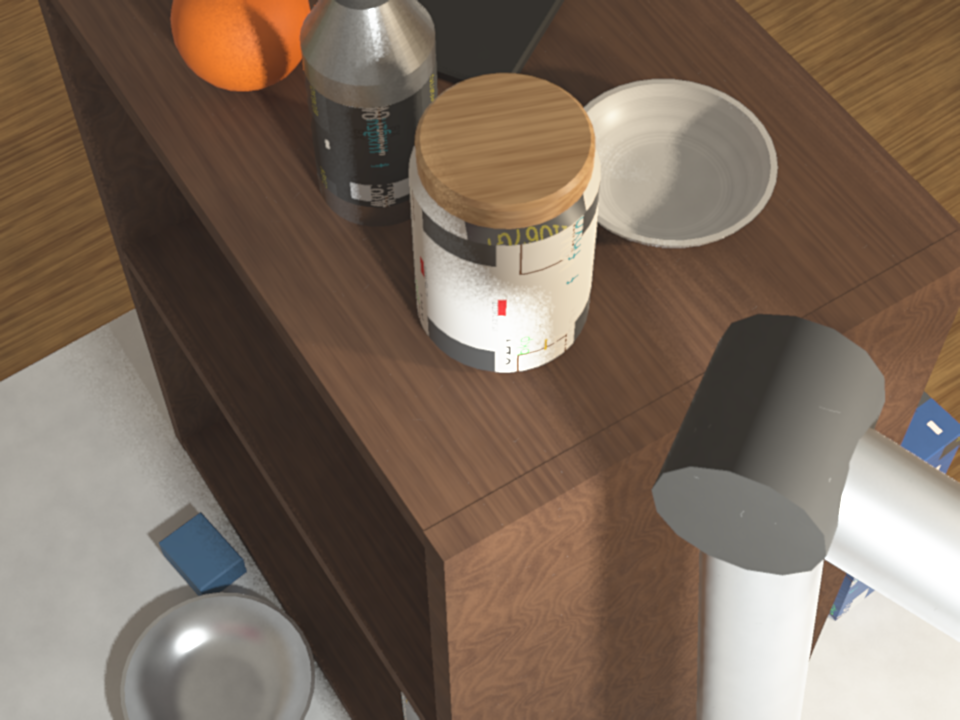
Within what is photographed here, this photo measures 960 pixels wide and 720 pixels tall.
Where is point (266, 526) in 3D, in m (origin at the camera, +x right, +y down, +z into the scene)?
(-0.166, 0.129, 1.268)

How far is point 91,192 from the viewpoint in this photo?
88.92 inches

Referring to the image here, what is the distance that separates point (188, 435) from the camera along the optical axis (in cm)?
130.9

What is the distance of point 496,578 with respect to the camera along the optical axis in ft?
2.405

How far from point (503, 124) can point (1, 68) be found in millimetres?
1892

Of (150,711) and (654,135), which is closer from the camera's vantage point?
(654,135)

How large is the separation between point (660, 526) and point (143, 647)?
0.539 metres

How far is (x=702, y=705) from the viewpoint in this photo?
0.705 meters

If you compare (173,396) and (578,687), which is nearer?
(578,687)

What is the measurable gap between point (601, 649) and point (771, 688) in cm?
24.6

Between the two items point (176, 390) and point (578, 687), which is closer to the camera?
point (578, 687)

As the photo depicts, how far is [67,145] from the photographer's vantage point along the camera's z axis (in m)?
2.305

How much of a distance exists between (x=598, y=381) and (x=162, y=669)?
598 mm

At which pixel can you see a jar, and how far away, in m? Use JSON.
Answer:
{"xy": [504, 220], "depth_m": 0.644}

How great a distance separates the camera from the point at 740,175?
2.591 feet

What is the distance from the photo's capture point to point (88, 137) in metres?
1.000

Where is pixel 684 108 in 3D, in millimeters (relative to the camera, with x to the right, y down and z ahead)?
(101, -124, 806)

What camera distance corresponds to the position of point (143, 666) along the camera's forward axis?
1.202 meters
